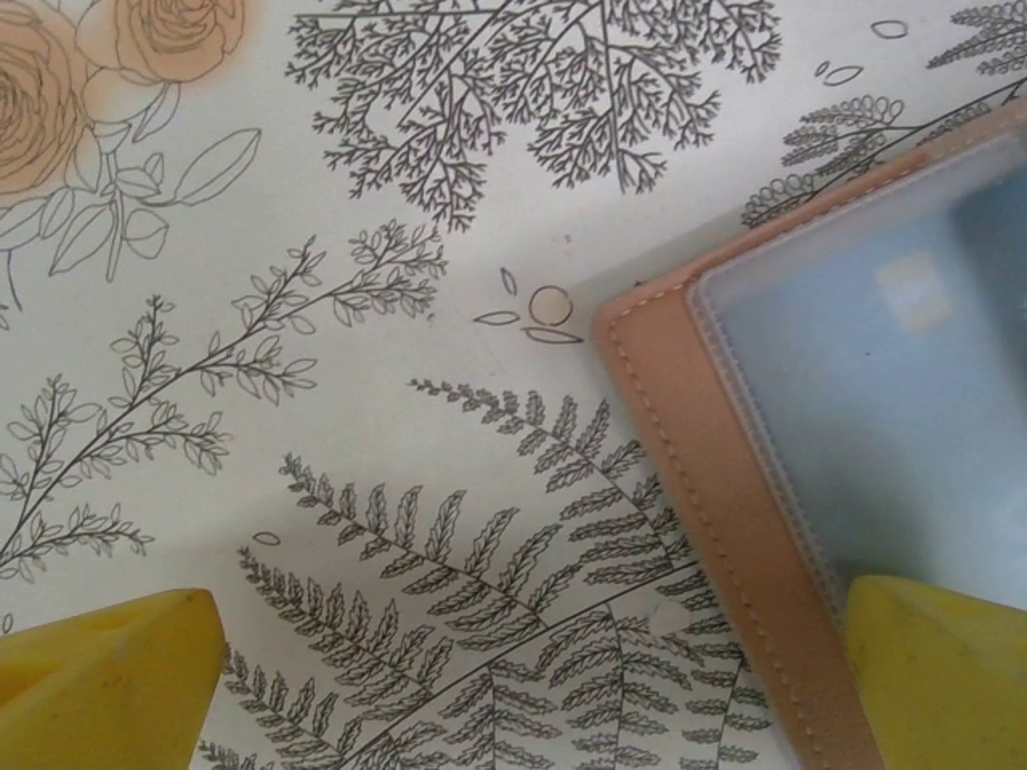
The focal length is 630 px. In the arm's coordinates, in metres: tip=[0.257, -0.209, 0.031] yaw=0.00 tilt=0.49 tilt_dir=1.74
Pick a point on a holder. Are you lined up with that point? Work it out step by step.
Holder: at (706, 482)
Spot straight below the gripper: (539, 582)
Offset right in the image ≈ 0.028 m
Offset up in the image ≈ 0.018 m
Image right, in the arm's axes = (cos(yaw), sin(yaw)) = (cos(0.00), sin(0.00)) = (1.000, 0.000)
Image up, in the arm's axes = (-sin(yaw), cos(yaw)) = (0.000, 1.000)
Move = offset right × image right + offset up × image up = 0.028 × (1.000, 0.000) + 0.018 × (0.000, 1.000) = (0.028, 0.018) m
New position = tip + move = (0.257, -0.209) + (0.028, 0.018) = (0.285, -0.191) m
Length of the move = √(0.028² + 0.018²) = 0.033 m
Lined up (within 0.02 m)? 0.033 ≥ 0.02, so no
